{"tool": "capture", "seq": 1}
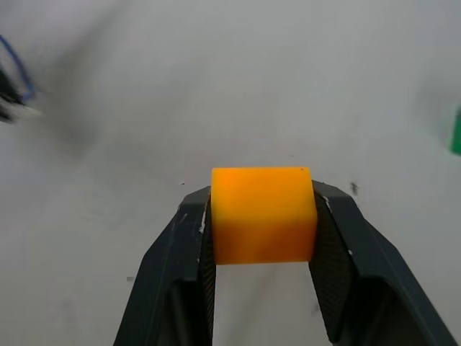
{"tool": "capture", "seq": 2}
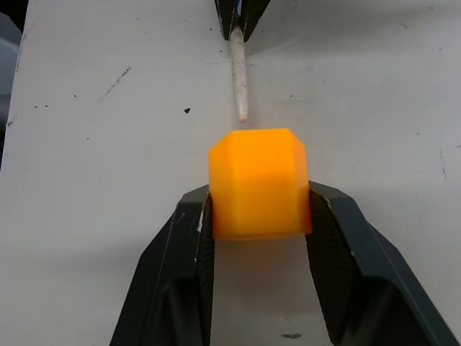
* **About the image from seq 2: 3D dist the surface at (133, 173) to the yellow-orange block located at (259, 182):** 0.051 metres.
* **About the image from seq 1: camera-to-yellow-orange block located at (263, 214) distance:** 0.074 metres.
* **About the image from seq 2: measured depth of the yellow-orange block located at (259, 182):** 0.080 metres.
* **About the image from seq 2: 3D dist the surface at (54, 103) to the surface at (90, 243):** 0.060 metres.
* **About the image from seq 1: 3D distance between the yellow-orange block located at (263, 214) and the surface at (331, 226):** 0.017 metres.
